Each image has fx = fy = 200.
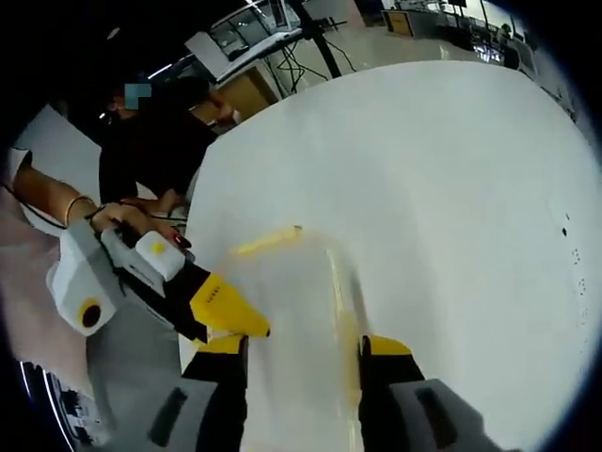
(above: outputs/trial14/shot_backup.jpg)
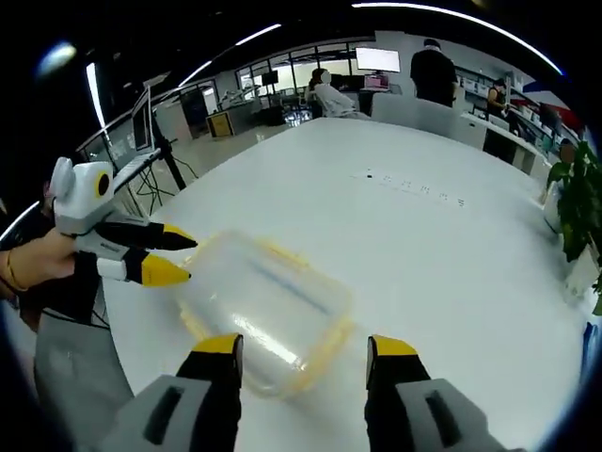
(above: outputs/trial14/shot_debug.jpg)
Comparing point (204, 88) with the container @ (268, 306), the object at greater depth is point (204, 88).
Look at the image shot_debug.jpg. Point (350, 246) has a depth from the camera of 268 mm.
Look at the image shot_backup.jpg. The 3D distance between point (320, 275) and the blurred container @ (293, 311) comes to 46 mm.
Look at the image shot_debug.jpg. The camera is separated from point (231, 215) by 367 mm.
